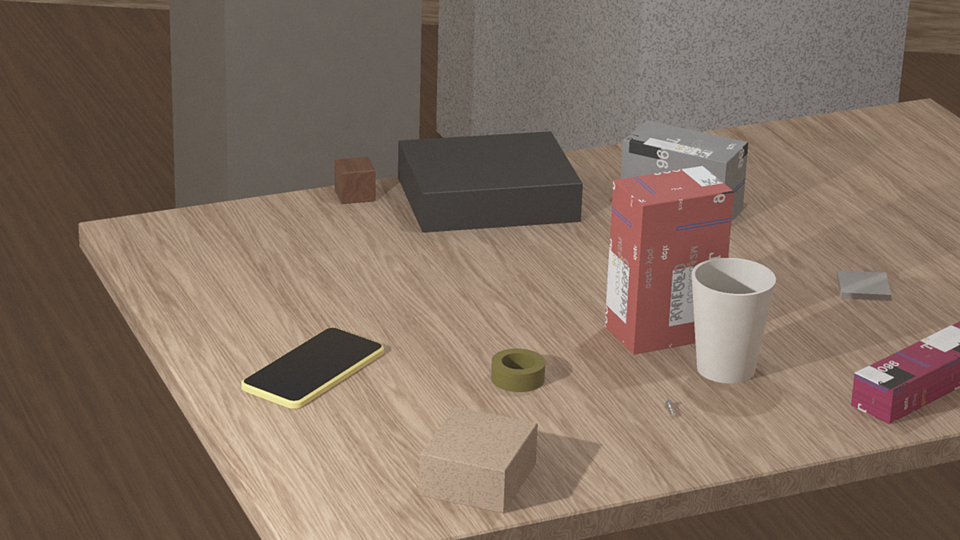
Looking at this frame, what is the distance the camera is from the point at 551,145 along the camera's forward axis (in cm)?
267.1

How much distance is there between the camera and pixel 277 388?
2.247m

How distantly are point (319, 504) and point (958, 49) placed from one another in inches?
136.99

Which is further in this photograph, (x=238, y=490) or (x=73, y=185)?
(x=73, y=185)

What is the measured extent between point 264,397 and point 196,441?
152.1 centimetres

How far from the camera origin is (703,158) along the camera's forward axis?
2.566 m

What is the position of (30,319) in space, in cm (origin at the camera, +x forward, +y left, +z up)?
(407.8, 75.0, -8.2)

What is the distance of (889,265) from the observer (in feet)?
8.308

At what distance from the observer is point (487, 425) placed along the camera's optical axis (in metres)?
2.129

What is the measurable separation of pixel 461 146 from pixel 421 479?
648 mm

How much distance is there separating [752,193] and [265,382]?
68.3 cm

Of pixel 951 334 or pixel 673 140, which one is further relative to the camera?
pixel 673 140

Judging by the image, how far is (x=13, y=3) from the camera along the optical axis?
17.744ft

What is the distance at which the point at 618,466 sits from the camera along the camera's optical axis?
2156 mm

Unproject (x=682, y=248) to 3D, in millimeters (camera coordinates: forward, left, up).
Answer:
(2310, -191, 20)

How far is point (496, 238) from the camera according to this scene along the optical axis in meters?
2.562

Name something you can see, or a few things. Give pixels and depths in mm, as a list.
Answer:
- cup (730, 316): 2255 mm
- box (662, 253): 2303 mm
